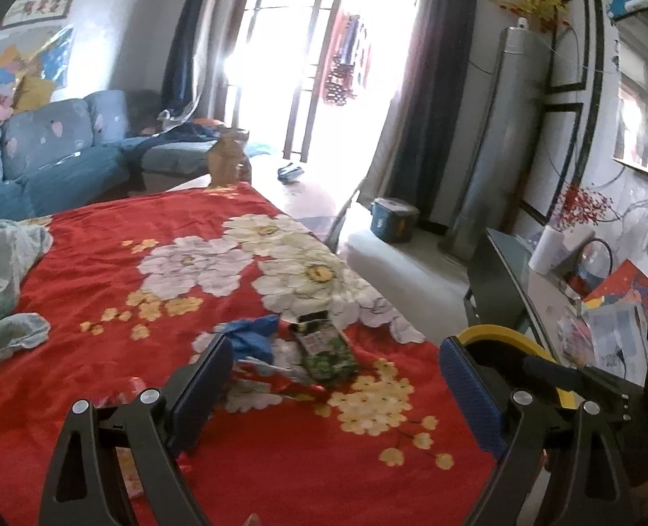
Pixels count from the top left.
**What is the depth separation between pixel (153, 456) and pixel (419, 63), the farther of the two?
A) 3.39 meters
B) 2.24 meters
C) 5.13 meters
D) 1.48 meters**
D

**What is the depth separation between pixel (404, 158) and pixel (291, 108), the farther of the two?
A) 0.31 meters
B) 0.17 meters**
A

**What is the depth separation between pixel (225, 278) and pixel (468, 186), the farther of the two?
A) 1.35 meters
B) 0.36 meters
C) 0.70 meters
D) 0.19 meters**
A

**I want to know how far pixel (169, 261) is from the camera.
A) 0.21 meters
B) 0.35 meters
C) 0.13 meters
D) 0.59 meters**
B

